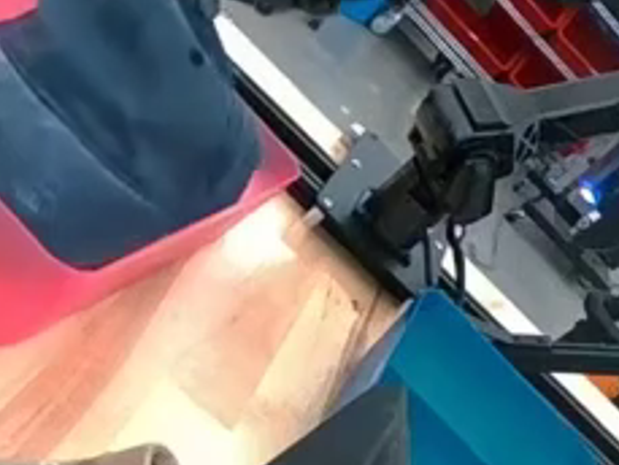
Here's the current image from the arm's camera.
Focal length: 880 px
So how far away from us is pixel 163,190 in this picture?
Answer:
~48.0 centimeters.
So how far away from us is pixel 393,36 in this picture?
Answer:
~432.5 centimeters.
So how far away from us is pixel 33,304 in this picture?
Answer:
~40.9 centimeters.
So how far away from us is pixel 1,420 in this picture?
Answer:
~40.2 centimeters.
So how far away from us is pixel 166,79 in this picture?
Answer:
~49.0 centimeters.
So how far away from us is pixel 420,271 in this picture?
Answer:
~74.0 centimeters.
